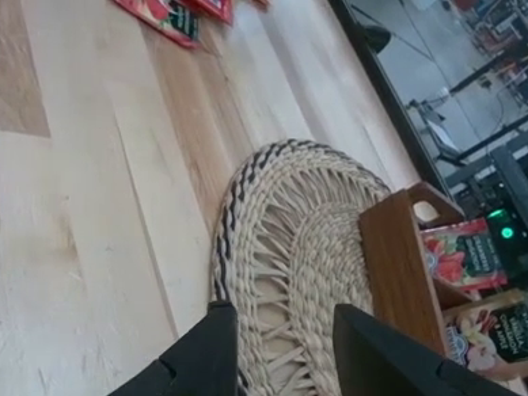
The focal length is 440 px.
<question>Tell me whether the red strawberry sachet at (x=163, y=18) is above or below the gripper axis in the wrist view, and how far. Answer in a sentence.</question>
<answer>In the wrist camera image, the vertical offset of the red strawberry sachet at (x=163, y=18) from the gripper's pointing line is 0.101 metres up.</answer>
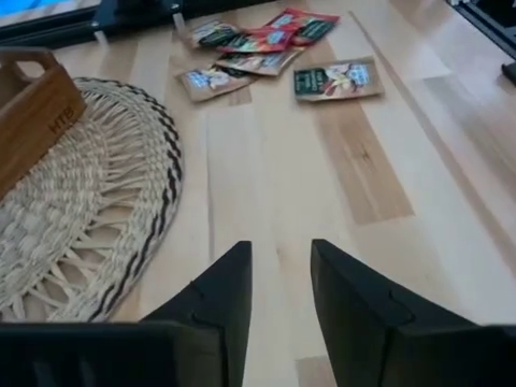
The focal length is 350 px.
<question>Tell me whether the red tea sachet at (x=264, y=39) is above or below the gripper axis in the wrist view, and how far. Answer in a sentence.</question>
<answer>In the wrist camera image, the vertical offset of the red tea sachet at (x=264, y=39) from the gripper's pointing line is 0.088 metres up.</answer>
